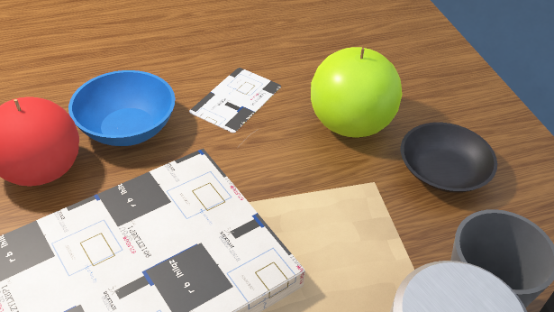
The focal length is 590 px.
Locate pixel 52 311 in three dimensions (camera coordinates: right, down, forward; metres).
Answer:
(-0.150, 0.104, 0.398)

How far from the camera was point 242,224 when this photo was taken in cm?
45.4

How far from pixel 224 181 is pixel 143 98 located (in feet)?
0.47

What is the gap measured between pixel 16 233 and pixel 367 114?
0.29 meters

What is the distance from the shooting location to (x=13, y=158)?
0.46m

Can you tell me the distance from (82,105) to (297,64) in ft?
0.74

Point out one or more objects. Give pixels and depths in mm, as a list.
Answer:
- card [235, 99]: 590 mm
- bowl [449, 157]: 538 mm

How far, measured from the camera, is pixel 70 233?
44.4 centimetres

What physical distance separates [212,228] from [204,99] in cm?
17.8

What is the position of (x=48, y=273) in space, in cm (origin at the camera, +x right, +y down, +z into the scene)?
(-16.1, 8.3, 41.9)

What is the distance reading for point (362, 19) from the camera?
70.1cm

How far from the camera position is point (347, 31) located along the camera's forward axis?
68.3 centimetres

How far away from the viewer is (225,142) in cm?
54.8

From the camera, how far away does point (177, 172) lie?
49.0cm

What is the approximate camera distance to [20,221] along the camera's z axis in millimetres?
478
